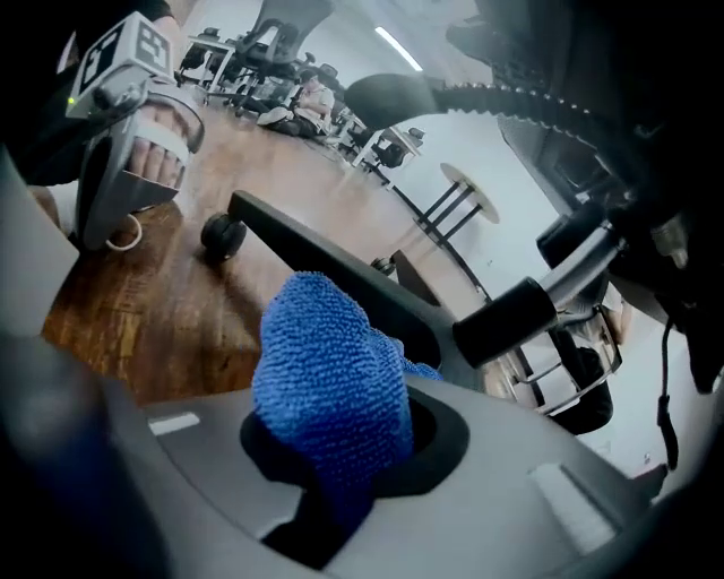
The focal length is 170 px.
What is the true 3D distance from point (508, 195) to the chair leg at (327, 249)?
294.0 cm
What is the true 3D distance from point (255, 176) to point (293, 184)?
15.2 cm
What is the true 3D distance from point (229, 374) to point (215, 363)?
2.0 cm
What is the true 3D distance from point (208, 232) to point (361, 402)?
27.1 cm
